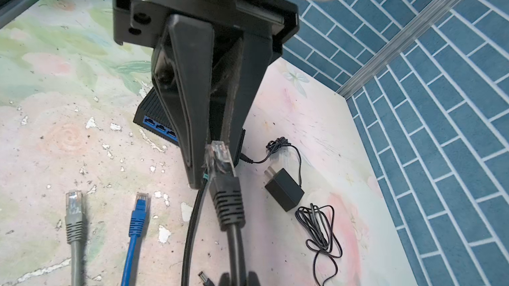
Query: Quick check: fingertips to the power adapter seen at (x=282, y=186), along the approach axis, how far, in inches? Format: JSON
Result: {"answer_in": 8.3}
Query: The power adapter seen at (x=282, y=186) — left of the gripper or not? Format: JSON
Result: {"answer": false}
